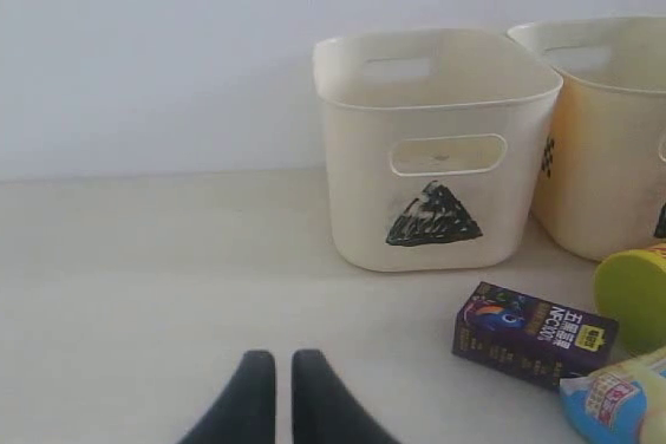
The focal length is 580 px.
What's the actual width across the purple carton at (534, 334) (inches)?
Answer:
2.2 inches.
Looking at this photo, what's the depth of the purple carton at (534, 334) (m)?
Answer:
0.360 meters.
